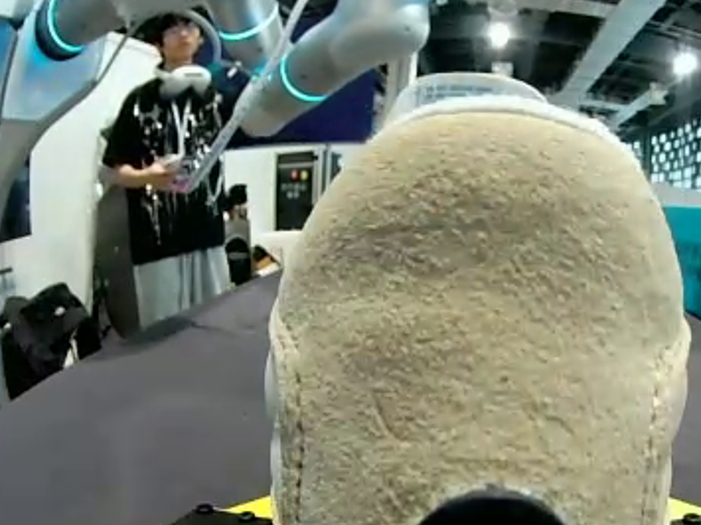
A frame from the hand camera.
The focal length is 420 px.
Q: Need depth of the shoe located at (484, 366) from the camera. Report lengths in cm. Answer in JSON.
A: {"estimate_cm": 5.0}
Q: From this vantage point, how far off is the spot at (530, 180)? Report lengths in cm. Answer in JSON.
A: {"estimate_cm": 5.2}
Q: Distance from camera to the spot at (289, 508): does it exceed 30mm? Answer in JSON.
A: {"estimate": true}
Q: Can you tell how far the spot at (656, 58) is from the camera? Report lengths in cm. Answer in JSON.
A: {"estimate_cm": 461.9}
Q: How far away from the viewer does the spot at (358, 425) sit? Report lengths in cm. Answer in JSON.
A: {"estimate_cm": 5.4}
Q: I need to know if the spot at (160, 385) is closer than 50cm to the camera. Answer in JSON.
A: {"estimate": true}
